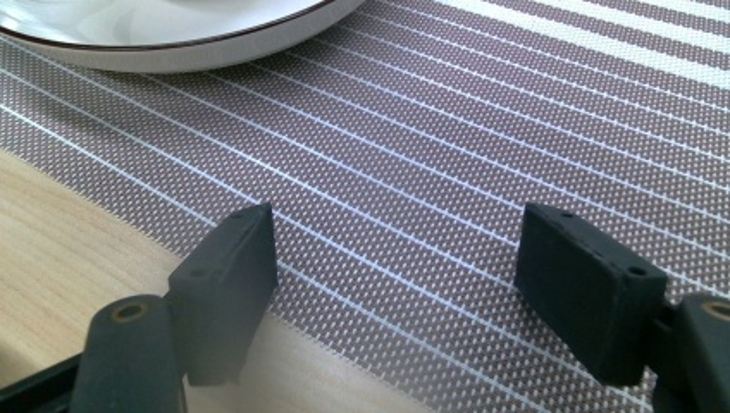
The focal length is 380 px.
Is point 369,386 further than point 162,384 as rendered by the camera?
Yes

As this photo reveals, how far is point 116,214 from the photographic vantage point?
117 millimetres

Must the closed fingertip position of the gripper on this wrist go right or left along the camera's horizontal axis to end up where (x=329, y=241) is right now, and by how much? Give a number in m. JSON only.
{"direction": "left", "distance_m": 0.019}

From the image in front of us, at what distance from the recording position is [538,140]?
0.429 ft

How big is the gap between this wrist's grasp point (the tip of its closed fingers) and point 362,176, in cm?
2.2

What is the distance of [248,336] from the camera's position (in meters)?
0.076

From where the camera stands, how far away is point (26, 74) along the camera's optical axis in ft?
0.492

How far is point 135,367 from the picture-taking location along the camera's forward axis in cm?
4.8

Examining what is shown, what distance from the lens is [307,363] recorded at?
9.5 centimetres

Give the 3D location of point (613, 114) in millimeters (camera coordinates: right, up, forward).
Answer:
(92, 33, 136)

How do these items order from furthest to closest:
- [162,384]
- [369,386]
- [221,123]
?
[221,123], [369,386], [162,384]

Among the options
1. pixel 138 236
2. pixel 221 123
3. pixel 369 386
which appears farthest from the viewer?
pixel 221 123

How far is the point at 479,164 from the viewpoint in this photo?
0.126m

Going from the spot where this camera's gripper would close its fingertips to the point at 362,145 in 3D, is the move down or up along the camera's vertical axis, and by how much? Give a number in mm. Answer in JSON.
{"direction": "up", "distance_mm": 27}

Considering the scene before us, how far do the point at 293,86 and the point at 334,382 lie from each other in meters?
0.106

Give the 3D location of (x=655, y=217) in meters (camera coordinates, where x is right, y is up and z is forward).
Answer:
(0.090, -0.004, 0.115)

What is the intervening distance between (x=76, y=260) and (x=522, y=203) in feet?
0.447

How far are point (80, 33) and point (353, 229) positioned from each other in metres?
0.138

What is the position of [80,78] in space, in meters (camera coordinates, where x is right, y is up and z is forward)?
(-0.114, 0.051, 0.149)

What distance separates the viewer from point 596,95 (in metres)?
0.141

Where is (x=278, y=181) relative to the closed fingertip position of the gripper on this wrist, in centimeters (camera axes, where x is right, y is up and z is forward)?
(-3.7, 1.4, 1.1)

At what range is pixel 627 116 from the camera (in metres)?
0.136

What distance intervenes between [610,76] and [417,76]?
0.076 m

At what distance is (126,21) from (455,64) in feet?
0.449

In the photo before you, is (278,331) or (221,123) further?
(221,123)

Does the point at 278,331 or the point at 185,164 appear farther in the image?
the point at 185,164

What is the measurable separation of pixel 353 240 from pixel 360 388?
0.040 m
